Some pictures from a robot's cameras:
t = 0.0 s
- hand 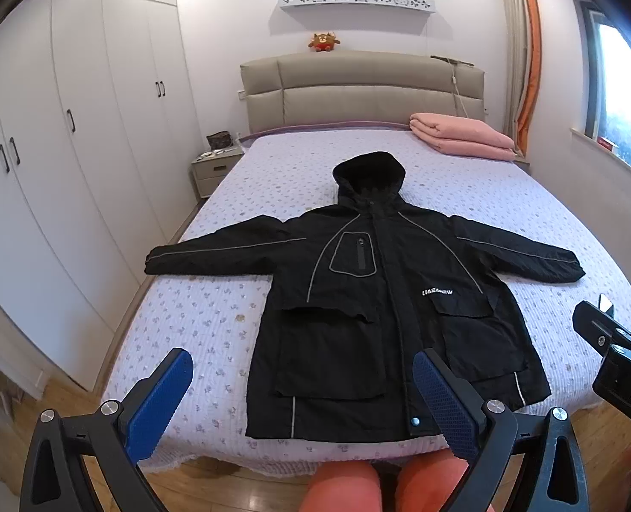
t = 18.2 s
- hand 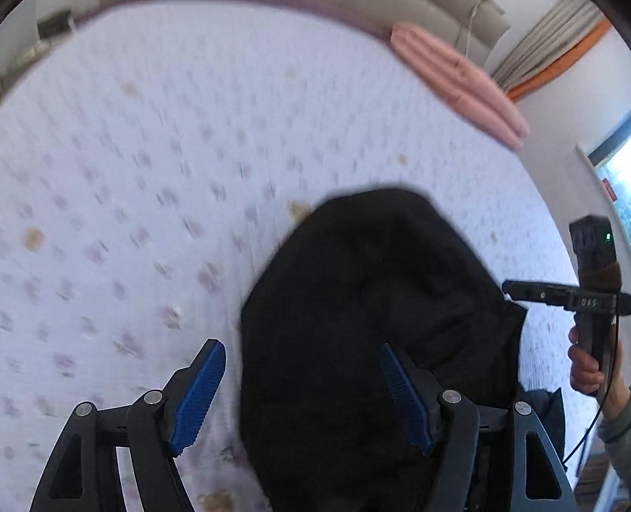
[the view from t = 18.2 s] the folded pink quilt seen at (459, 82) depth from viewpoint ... 60.3 cm
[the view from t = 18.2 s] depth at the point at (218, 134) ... 22.1 cm
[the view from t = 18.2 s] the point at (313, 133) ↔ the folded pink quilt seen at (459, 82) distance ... 70.0 cm
